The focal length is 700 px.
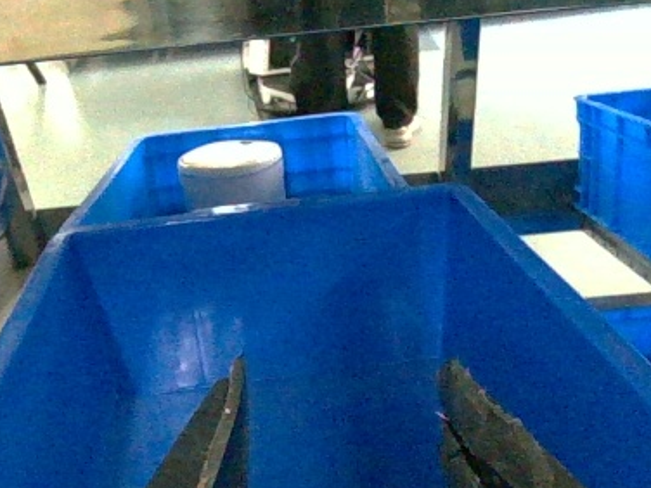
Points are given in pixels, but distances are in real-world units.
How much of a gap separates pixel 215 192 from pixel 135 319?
321 millimetres

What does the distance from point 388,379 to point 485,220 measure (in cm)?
18.1

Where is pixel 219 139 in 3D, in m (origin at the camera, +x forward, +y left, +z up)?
(1.001, 0.154, 0.151)

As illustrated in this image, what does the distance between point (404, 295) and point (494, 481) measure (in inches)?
21.84

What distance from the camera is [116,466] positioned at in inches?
21.87

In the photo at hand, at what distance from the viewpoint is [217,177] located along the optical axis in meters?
0.902

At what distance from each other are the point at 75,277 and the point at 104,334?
6.5 centimetres

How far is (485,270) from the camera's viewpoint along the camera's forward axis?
527mm

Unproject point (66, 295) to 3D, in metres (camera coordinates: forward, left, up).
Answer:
(0.529, 0.200, -0.040)

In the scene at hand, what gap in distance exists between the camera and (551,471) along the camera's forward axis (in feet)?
0.255

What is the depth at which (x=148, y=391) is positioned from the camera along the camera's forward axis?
2.111ft

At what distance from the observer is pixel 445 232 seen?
23.98 inches

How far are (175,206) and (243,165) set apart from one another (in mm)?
157

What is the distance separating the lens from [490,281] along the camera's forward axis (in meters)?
0.516

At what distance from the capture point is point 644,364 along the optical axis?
14.03 inches

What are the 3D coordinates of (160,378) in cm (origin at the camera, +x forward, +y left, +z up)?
(64.2, 15.4, -12.5)

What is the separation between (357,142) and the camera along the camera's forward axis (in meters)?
0.956
